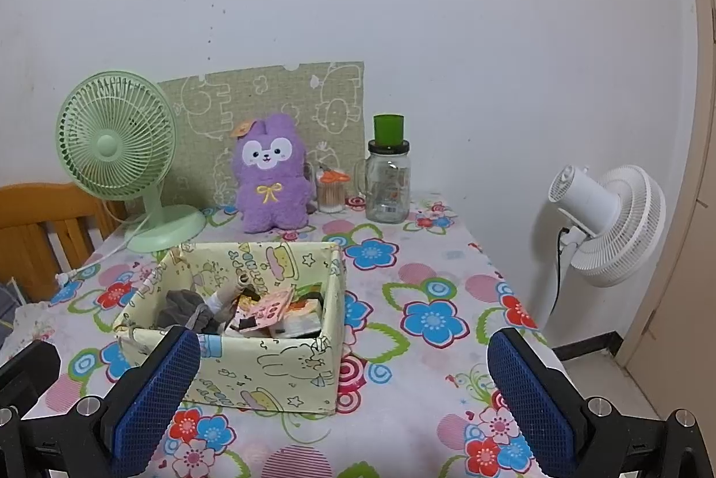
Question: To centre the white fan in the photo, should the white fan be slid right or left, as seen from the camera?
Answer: Left.

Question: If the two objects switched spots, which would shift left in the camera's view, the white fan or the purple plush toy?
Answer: The white fan.

